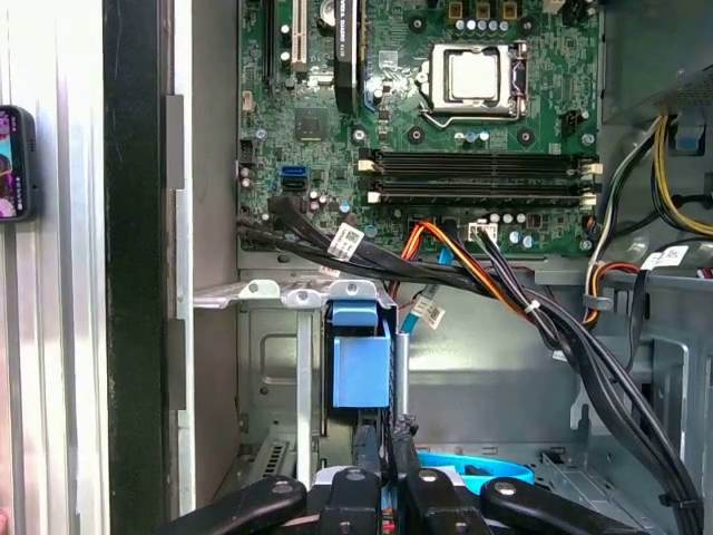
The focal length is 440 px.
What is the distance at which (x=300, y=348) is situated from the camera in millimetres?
166

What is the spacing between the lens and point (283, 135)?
11.75 inches

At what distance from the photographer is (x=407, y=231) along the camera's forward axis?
11.76 inches

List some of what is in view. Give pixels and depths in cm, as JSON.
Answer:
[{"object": "disk", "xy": [363, 368], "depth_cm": 16.4}]

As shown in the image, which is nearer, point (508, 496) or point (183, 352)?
point (508, 496)

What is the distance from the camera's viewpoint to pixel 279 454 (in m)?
0.290

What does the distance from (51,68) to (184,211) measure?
0.258 meters

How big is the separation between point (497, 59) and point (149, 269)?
264mm

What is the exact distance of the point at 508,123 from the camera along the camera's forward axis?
0.987 feet

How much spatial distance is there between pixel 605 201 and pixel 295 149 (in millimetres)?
219

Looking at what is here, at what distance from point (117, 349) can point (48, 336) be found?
227 millimetres

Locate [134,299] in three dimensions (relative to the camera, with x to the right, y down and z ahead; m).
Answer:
(-0.073, 0.009, 0.144)

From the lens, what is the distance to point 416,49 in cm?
29.8

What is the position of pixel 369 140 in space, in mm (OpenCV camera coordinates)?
(9, -89, 299)

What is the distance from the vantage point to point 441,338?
324 mm

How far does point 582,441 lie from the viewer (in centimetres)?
32.3

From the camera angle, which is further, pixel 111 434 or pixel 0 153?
pixel 0 153

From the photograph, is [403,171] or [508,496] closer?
[508,496]
